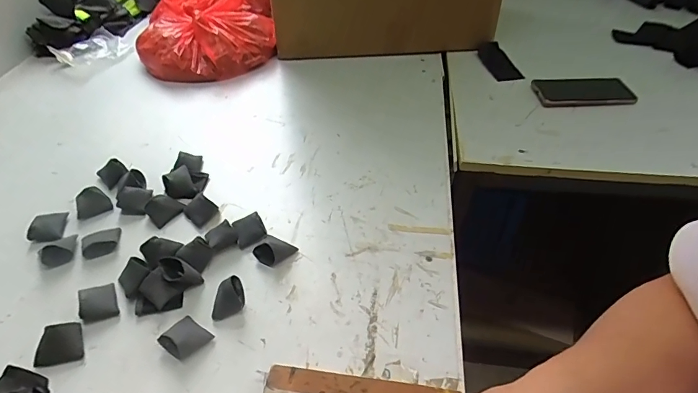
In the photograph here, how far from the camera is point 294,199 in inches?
22.37

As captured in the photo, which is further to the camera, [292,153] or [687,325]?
[292,153]

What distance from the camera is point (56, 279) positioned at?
1.579 feet

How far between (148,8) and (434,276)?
0.988m

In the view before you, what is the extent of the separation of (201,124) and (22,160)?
27.6cm

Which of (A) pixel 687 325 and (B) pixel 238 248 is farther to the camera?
(B) pixel 238 248

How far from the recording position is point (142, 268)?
1.521ft

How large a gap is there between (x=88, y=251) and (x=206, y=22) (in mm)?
513

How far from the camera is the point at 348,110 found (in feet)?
2.351

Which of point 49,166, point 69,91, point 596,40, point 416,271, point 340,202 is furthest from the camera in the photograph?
point 596,40

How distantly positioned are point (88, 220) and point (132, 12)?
2.274 feet

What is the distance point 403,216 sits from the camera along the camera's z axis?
0.545 m

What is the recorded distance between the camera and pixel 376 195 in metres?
0.574

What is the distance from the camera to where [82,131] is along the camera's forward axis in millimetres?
697

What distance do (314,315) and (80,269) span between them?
0.287 m

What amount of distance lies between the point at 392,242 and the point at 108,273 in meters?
0.342

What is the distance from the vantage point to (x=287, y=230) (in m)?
0.533

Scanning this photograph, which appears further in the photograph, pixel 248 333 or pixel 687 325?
pixel 248 333

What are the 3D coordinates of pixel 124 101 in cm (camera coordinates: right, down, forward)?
(-40.3, -17.1, 74.6)

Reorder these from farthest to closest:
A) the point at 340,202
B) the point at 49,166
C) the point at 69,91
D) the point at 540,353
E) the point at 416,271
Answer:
the point at 540,353, the point at 69,91, the point at 49,166, the point at 340,202, the point at 416,271

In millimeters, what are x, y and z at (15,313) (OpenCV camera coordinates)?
(-365, 128, 453)

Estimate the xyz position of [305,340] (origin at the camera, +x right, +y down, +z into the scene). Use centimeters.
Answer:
(-4.5, 14.7, 42.4)

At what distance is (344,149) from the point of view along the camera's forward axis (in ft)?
2.115
